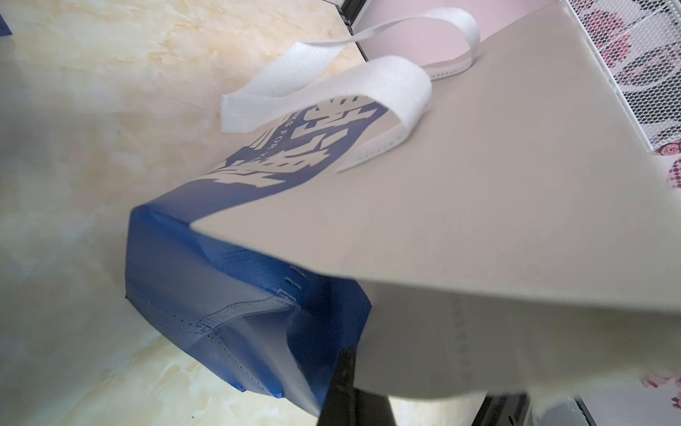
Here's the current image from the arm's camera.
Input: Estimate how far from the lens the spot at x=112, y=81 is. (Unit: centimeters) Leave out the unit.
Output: 26
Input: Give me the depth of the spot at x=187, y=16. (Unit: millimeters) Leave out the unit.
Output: 336
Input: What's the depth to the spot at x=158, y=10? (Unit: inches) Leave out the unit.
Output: 12
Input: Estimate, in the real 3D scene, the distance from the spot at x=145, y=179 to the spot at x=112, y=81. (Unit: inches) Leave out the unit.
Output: 4
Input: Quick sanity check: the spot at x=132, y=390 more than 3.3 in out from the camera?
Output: Yes.
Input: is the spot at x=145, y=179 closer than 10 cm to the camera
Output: No.
